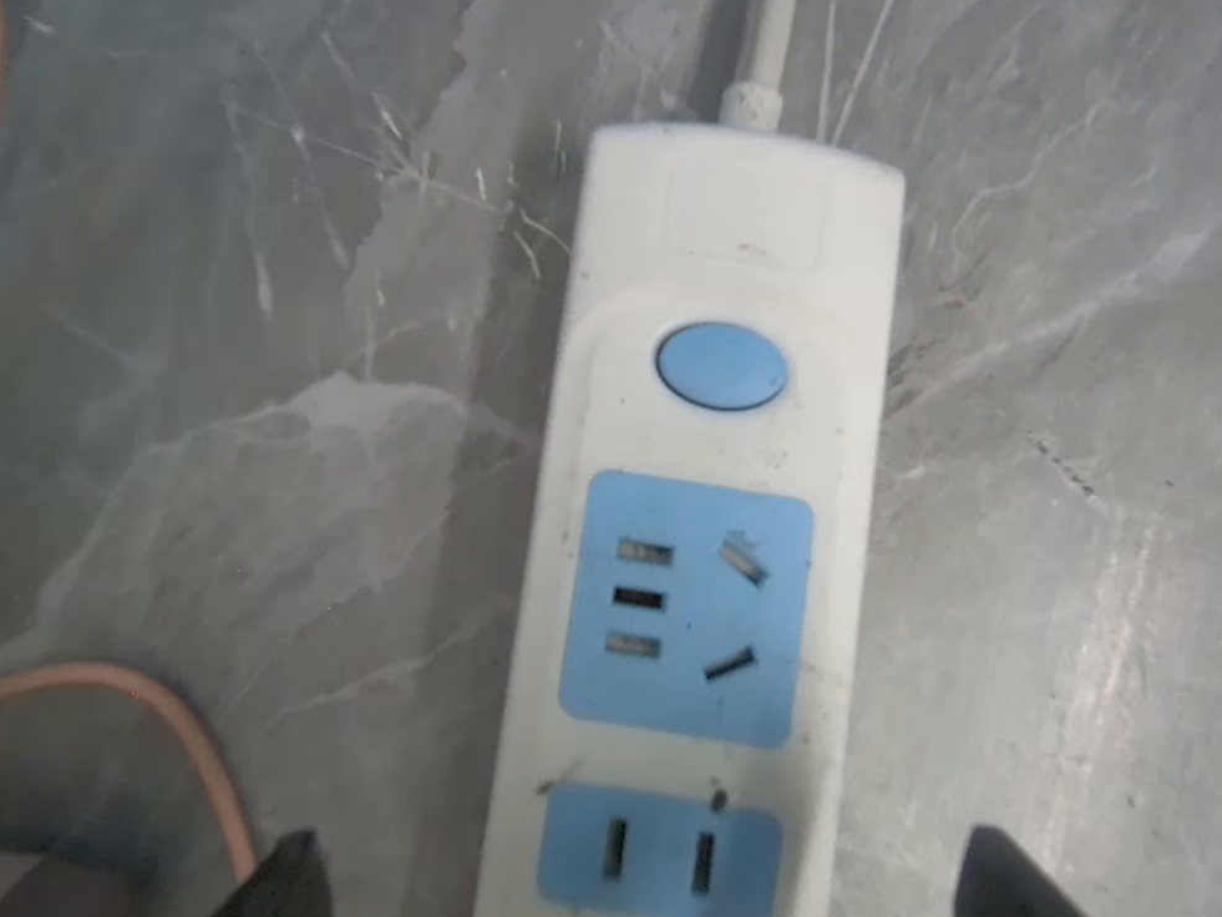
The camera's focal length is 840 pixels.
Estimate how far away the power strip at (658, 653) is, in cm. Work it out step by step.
Actual size ≈ 5.0 cm
Opposite edges: (517, 636), (850, 678)
Size in pixels = √((850 − 517)² + (678 − 636)²) = 336 px
Depth = focal length × actual size ÷ size in pixels = 840 × 5.0 ÷ 336 = 12.5 cm
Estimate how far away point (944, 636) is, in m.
0.15
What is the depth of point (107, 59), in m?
0.16
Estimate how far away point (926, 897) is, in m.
0.15
